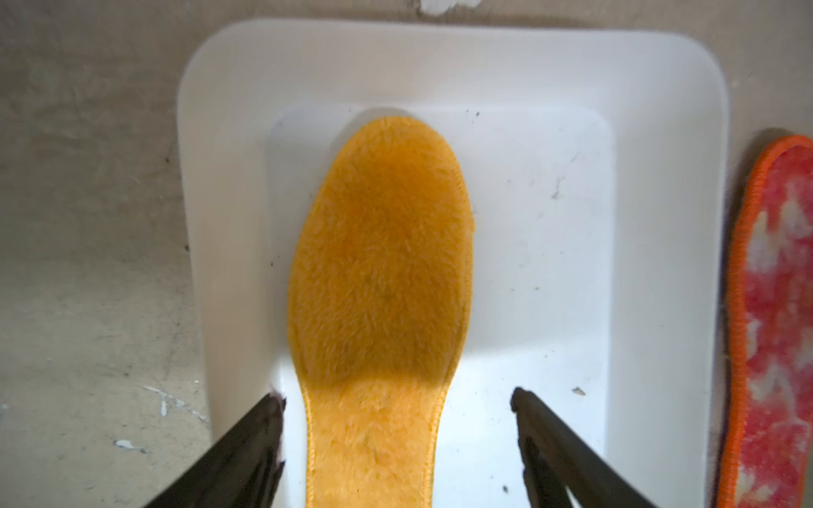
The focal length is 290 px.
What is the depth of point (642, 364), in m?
0.14
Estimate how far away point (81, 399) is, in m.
0.12
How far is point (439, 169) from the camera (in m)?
0.12
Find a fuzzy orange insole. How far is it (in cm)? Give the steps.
Pixel: (378, 264)
Edges: (287, 309), (470, 315)
Apparent size = √((470 - 287)² + (315 - 309)²) = 183 px
Actual size ≈ 7.8 cm
Depth = focal length × actual size / apparent size = 290 × 7.8 / 183 = 12.4 cm
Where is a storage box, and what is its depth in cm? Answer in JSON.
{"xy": [660, 75], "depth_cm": 10.9}
